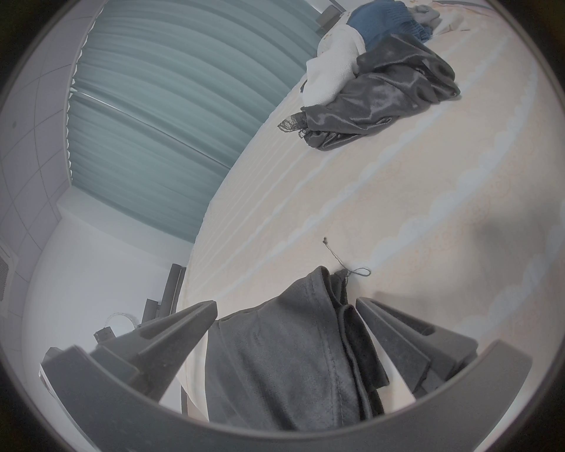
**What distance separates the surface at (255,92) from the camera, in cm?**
roughly 104.3 cm

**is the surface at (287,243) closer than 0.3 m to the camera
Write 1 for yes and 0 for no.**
1

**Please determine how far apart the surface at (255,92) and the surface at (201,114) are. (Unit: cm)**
roughly 53.1 cm

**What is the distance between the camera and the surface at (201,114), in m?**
roughly 1.107 m

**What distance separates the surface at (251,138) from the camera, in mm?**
roughly 1352 mm

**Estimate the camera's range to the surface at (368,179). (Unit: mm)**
roughly 138 mm

